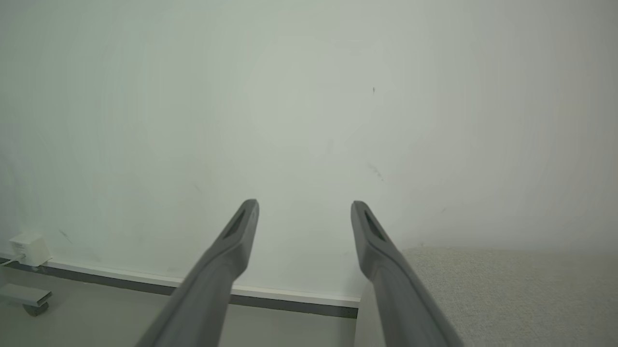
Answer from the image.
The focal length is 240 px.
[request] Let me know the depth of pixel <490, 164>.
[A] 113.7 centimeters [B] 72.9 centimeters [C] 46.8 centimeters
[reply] C
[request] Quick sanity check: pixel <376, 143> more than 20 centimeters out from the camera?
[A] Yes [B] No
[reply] A
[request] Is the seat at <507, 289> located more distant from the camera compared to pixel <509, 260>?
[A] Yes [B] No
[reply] B
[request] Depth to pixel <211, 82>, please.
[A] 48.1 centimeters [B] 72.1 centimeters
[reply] A
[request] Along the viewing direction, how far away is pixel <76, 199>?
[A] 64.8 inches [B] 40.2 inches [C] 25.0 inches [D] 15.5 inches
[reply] C
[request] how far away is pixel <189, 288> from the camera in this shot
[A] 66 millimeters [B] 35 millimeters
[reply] A
